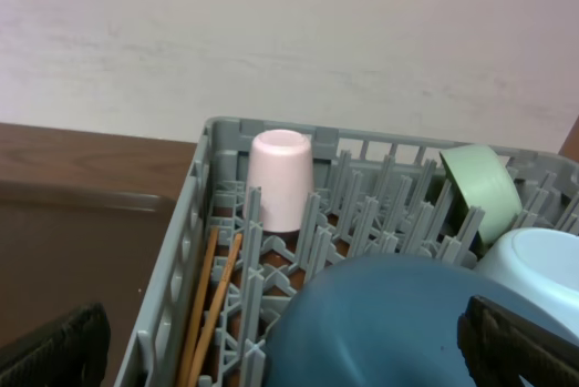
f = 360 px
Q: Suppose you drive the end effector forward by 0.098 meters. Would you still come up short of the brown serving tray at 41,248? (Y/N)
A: Y
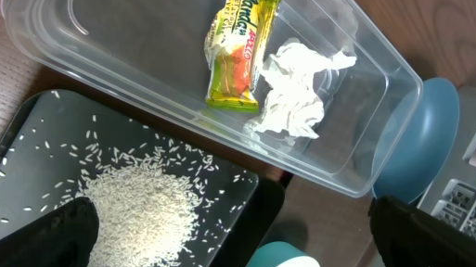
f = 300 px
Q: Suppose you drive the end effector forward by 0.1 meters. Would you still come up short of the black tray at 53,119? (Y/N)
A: Y
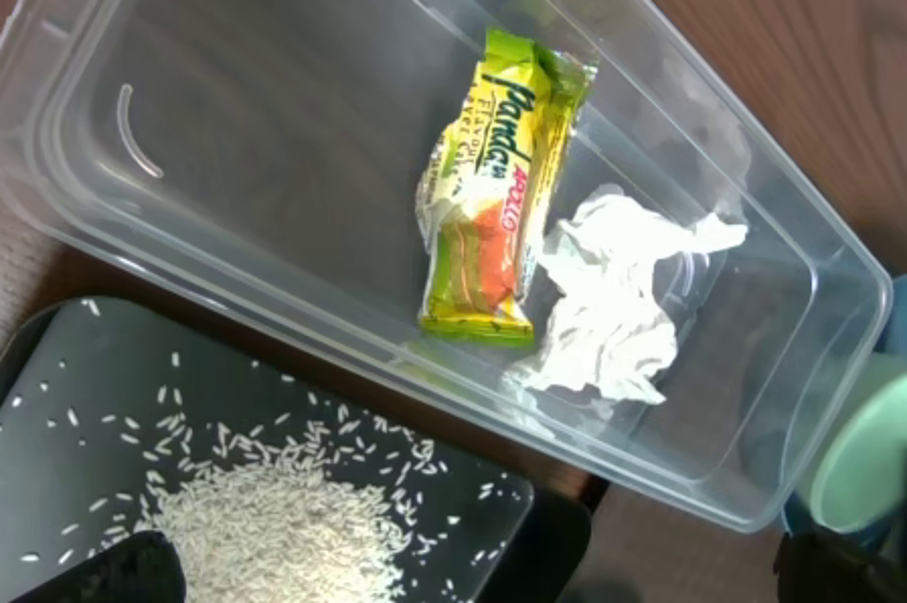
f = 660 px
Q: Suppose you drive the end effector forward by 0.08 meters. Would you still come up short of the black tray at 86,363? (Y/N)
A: Y
